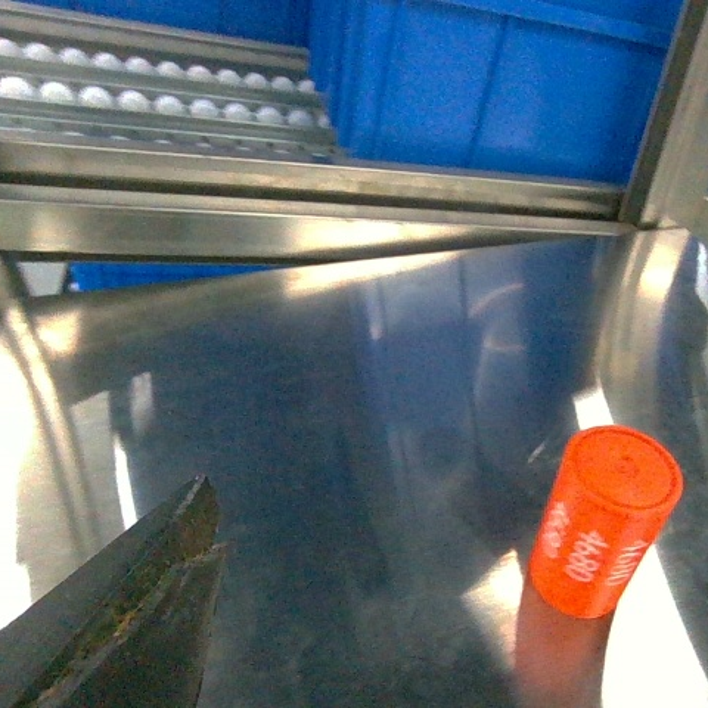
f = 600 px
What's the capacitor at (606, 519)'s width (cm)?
4.4 centimetres.
